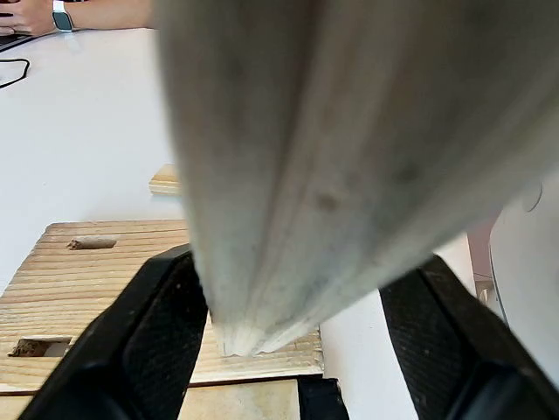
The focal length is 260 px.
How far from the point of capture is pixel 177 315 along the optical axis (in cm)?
6.8

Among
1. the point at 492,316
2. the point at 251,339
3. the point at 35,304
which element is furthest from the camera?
the point at 35,304

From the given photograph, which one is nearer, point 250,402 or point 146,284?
point 146,284

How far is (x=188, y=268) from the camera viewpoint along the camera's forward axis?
72 millimetres

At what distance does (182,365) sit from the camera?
2.78 inches

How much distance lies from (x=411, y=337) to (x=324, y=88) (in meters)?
0.066

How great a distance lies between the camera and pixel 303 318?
81mm

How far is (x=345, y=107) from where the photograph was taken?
0.063 m

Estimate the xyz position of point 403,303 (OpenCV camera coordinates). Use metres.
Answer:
(0.032, 0.021, 0.073)

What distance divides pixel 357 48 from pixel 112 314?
81 millimetres

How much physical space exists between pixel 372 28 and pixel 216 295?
0.080m

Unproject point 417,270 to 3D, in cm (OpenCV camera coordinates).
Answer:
(3.3, 1.1, 6.7)

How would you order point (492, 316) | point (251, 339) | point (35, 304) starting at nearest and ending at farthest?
point (492, 316)
point (251, 339)
point (35, 304)

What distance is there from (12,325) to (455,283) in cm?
20.7

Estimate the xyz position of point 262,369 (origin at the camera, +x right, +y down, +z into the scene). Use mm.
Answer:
(-10, 62, 115)

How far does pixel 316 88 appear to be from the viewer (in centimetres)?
6.2

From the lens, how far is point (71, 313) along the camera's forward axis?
0.473 feet

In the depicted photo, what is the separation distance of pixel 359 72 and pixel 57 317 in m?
0.184

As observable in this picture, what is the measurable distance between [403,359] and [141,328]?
0.222 ft

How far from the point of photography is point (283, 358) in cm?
11.7

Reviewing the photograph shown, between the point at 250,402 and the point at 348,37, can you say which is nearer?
the point at 348,37

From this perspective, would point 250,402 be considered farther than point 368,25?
Yes

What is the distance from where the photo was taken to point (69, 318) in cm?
14.2
